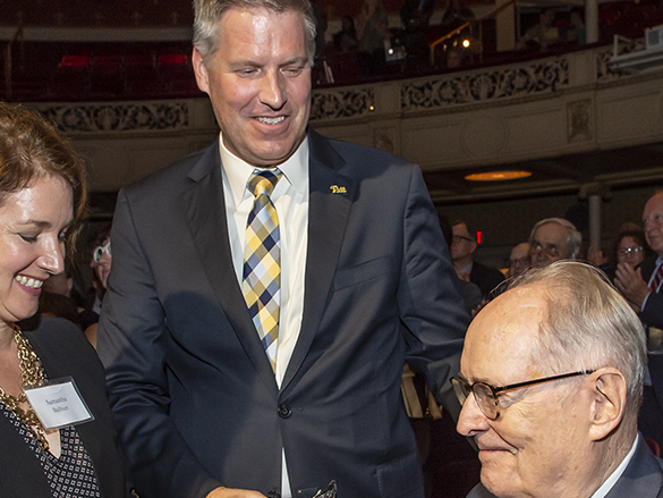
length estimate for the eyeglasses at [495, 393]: 0.2m
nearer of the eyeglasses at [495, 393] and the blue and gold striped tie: The eyeglasses
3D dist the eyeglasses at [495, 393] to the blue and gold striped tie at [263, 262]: 0.5m
